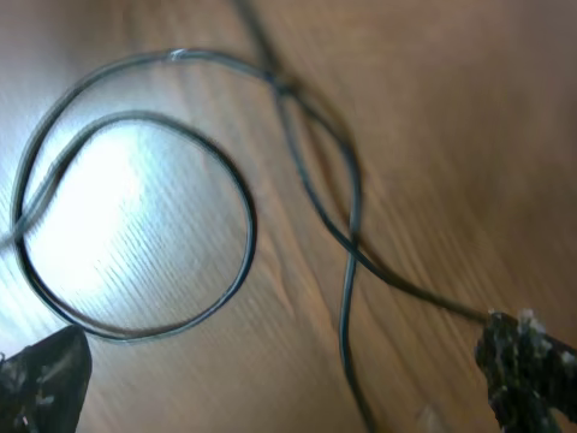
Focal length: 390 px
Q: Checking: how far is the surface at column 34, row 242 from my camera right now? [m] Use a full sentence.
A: Measured from the camera, the surface at column 34, row 242 is 0.254 meters away.
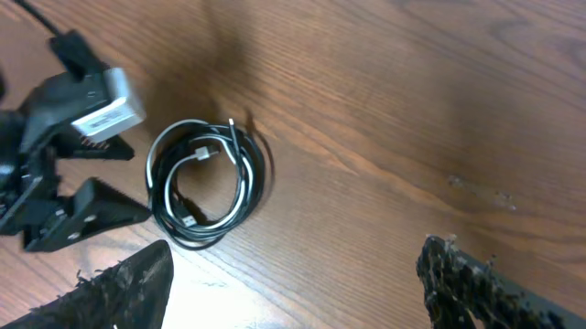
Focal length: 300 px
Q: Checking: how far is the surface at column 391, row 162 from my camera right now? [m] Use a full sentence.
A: Measured from the camera, the surface at column 391, row 162 is 0.361 meters away.
